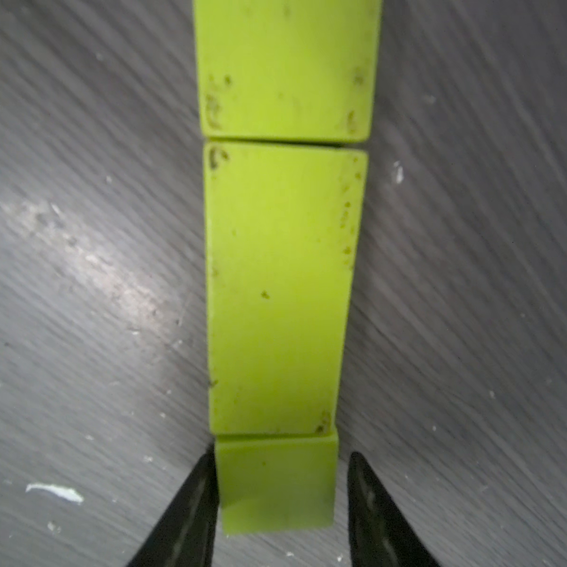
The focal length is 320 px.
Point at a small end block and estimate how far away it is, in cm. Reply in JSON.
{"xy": [275, 483], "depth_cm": 7.7}
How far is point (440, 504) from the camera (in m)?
0.10
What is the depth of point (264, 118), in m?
0.05
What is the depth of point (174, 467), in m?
0.09
